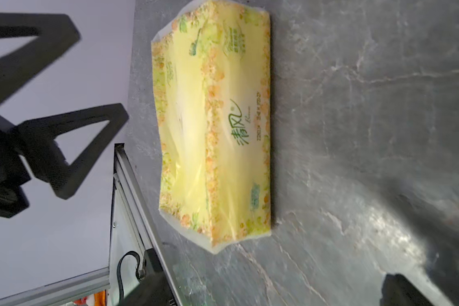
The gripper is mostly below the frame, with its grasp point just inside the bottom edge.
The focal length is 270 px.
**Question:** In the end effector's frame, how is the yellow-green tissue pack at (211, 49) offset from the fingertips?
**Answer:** 3.5 centimetres left, 6.4 centimetres up, 7.7 centimetres forward

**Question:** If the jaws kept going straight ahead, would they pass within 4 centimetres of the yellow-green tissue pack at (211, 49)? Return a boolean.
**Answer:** false

